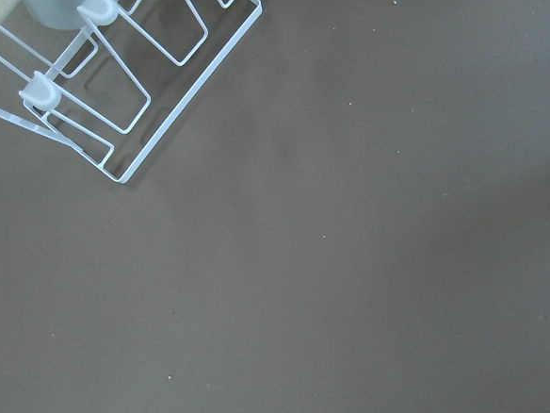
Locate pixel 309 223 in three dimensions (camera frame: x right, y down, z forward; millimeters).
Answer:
(33, 17, 425)

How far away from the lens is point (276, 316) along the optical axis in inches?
16.60

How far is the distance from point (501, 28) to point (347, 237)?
252mm

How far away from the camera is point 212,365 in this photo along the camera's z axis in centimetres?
42.3

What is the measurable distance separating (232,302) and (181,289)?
0.171 feet

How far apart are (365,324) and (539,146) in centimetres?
23.6

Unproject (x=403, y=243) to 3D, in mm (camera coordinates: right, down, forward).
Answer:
(123, 36, 417)

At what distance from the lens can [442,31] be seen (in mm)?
428

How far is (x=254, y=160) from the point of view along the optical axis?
17.10 inches

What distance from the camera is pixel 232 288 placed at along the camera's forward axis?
0.427 meters

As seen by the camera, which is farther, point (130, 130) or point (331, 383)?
point (130, 130)

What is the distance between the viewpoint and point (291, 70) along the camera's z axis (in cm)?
43.8

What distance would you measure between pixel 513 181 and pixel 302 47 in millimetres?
241

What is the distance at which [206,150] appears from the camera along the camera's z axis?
0.439m

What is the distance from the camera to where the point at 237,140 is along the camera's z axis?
0.437m

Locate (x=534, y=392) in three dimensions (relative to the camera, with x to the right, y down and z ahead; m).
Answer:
(0.240, 0.172, 0.397)

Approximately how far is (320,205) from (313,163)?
41mm

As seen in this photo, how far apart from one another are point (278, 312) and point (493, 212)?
0.226 meters

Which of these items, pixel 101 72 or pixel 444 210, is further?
pixel 101 72

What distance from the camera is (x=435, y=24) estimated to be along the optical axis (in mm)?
429
